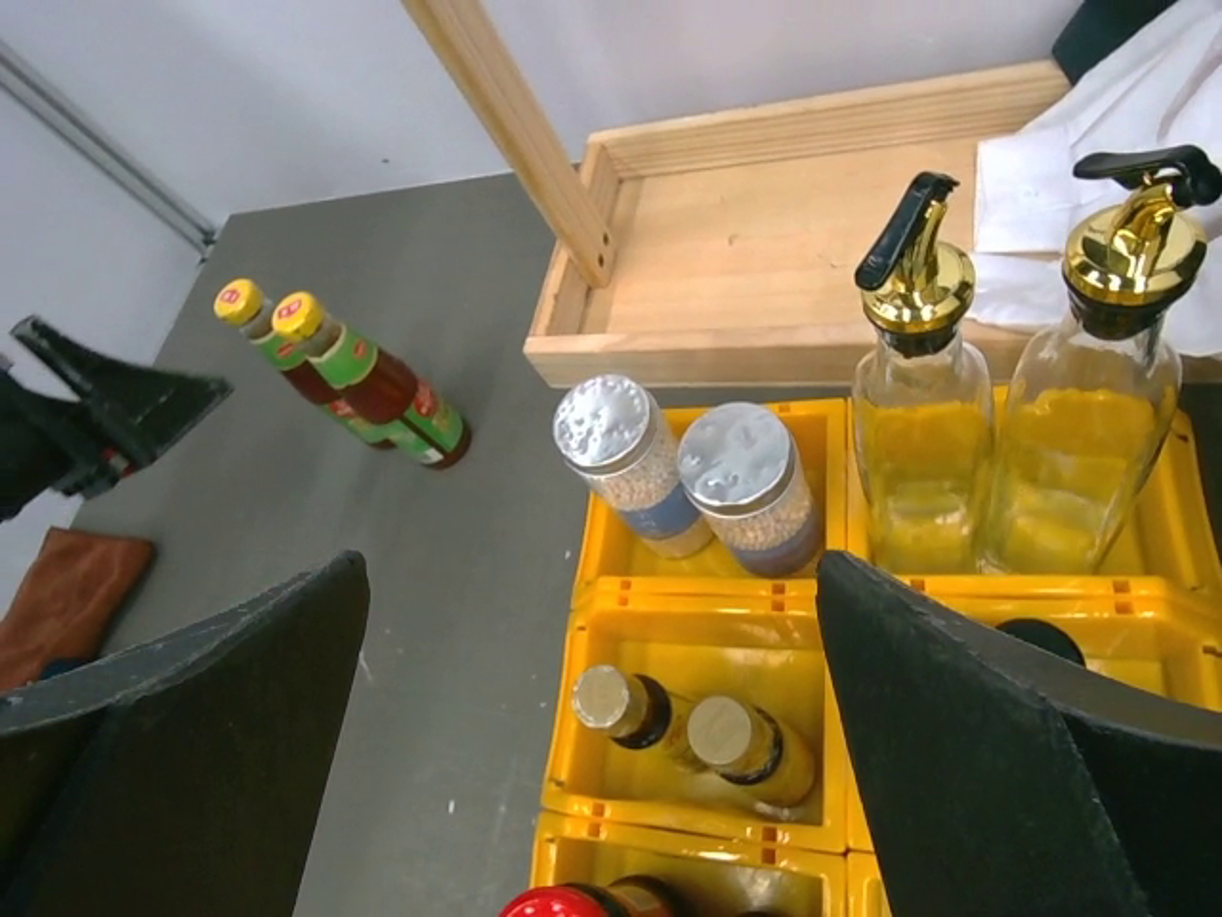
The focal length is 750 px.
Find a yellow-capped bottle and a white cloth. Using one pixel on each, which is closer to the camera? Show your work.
Yellow-capped bottle: pixel (923, 396), depth ≈ 27.9 cm
White cloth: pixel (1152, 96), depth ≈ 48.1 cm
Depths: 27.9 < 48.1
Closer: yellow-capped bottle
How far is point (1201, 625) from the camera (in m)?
0.35
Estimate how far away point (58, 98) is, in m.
0.81
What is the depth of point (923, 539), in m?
0.36
